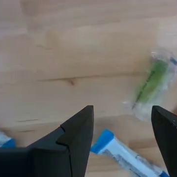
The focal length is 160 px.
Are you pointing at the blue-and-white bar at (120, 153) closely enough that the miss is under 45 millimetres? Return a boolean.
false
What's the depth of the blue-and-white bar at (120, 153) in this frame in millimetres? A rough figure will do.
160
